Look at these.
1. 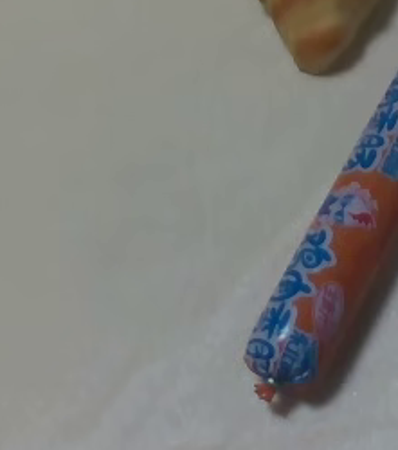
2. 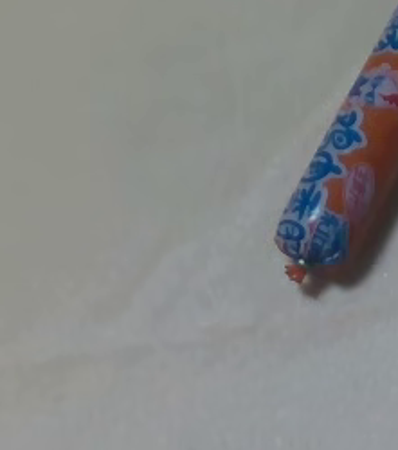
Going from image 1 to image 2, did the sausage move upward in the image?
yes
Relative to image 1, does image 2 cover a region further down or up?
down
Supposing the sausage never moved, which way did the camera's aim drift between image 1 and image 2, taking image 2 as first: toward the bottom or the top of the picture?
the top
